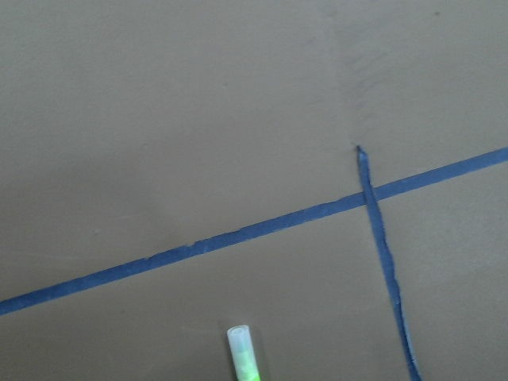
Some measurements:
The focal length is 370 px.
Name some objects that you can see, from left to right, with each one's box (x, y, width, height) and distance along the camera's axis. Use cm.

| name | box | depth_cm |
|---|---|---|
| blue tape strip | [0, 148, 508, 167] | 27.1 |
| green and white tube | [227, 325, 33, 56] | 27.5 |
| blue tape strip | [358, 146, 63, 235] | 27.3 |

